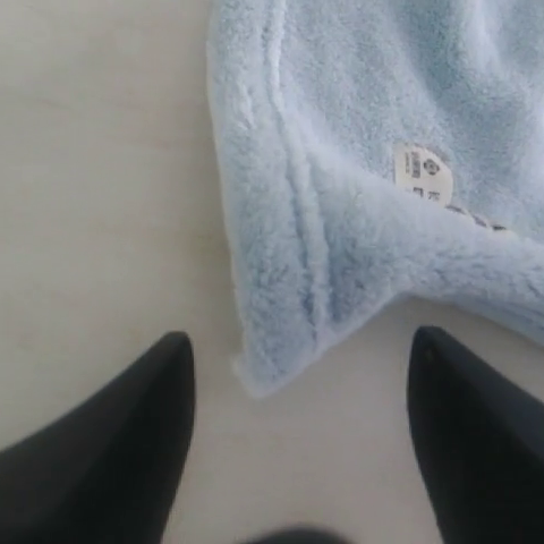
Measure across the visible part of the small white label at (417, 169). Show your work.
Real size ≈ 2.2 cm
Edges: (395, 159), (453, 186)
Size in pixels = sqrt((453 - 395)^2 + (186 - 159)^2) = 64 px
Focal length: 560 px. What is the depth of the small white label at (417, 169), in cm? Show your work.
Distance from the camera = focal length * real size / size in pixels = 560 * 2.2 / 64 = 19.2 cm
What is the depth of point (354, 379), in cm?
16.9
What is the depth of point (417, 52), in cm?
19.3
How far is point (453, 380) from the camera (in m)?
0.10
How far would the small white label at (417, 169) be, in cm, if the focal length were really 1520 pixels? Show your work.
Distance from the camera = focal length * real size / size in pixels = 1520 * 2.2 / 64 = 52.3 cm
